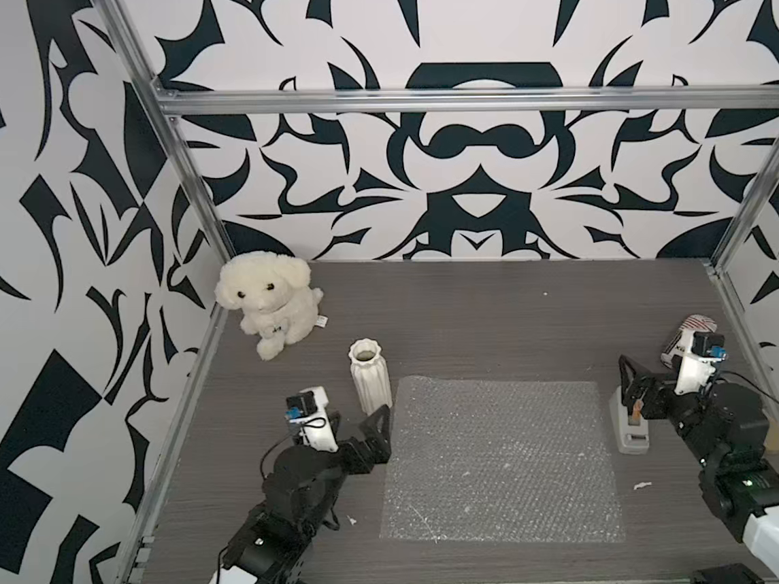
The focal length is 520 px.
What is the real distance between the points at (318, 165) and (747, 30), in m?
0.82
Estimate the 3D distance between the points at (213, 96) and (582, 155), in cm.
72.2
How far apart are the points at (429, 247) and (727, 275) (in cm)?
74.0
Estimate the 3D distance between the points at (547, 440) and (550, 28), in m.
0.71
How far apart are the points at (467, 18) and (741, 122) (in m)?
0.57
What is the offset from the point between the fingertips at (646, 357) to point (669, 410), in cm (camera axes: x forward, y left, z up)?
-9.5, 0.3, -6.5
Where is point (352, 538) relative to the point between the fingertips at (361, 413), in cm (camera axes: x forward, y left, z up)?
2.9, 2.0, -21.2
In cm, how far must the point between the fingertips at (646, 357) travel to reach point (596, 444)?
21.5
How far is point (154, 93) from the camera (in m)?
0.92
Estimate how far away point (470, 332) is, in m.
1.10
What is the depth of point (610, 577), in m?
0.81
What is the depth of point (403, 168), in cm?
108.3
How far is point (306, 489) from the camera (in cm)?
60.6
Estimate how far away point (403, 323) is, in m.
1.11
